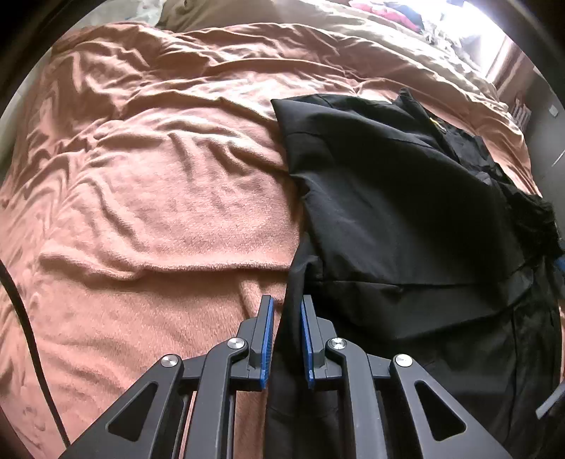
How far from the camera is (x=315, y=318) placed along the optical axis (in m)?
0.092

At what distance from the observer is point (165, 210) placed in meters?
0.153

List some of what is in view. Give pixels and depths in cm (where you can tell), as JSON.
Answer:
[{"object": "black cable", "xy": [25, 317]}, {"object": "large black jacket", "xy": [394, 198], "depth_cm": 15.6}, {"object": "beige duvet", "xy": [341, 24]}, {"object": "pink-brown bed cover", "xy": [147, 184], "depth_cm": 16.4}]

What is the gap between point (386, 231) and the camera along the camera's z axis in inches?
5.56

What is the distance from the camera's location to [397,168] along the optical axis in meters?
0.159

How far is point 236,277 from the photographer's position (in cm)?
13.4

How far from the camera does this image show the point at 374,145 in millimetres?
165

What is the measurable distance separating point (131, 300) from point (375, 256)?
165 mm

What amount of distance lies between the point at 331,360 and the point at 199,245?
0.369 feet

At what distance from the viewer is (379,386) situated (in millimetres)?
62

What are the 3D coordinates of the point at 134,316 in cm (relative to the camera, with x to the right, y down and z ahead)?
(-9.9, 4.8, 11.3)

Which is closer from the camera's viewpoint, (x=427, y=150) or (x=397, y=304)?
(x=397, y=304)

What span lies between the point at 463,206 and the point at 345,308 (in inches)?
5.30

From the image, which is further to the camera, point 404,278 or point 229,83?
point 229,83

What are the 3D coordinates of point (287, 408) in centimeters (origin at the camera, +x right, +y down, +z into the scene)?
(0.2, 8.3, 8.7)

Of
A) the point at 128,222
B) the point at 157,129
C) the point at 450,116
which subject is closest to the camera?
the point at 128,222

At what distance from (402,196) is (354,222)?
57mm

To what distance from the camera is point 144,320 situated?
0.113 meters
